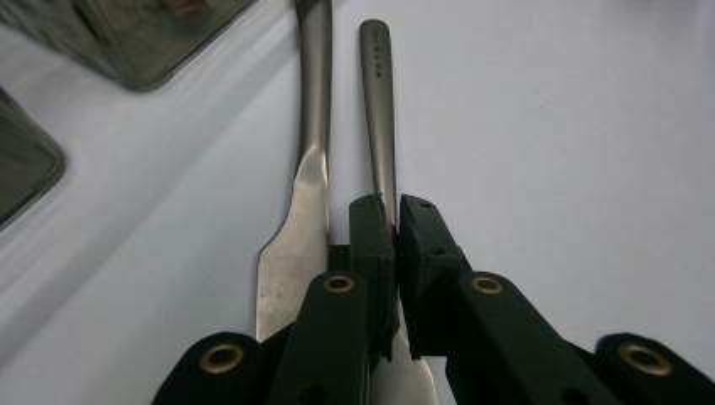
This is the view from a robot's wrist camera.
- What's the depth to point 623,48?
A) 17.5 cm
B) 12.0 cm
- A)
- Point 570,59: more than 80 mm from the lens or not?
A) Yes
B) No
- A)
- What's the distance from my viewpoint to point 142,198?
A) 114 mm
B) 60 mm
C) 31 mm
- A)
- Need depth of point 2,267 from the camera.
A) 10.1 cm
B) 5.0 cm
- A)
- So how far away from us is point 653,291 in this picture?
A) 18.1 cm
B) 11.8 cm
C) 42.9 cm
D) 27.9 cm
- B)
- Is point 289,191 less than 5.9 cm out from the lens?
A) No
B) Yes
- A)
